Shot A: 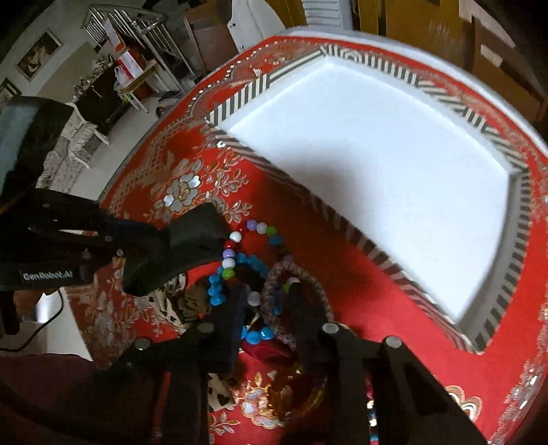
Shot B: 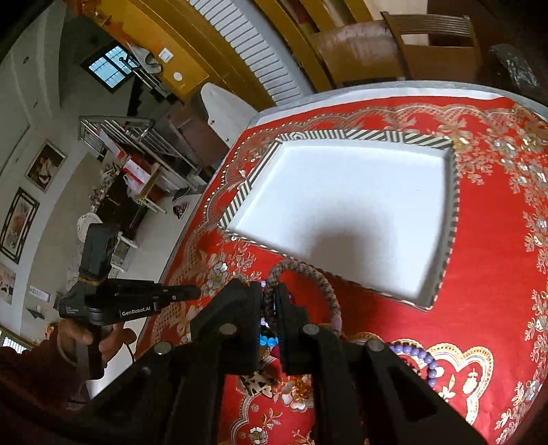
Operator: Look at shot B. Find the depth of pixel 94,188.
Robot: 2.956 m
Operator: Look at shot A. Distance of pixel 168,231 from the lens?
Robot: 0.164 m
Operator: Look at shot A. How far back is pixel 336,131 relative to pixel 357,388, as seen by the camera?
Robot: 0.140 m
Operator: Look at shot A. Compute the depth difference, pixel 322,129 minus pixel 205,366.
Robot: 0.130 m
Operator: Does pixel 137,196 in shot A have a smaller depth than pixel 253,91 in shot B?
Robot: yes
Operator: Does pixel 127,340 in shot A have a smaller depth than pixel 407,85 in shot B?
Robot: yes
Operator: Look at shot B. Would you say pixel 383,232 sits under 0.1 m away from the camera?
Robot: no
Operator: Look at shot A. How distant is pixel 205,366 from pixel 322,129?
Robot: 0.218 m
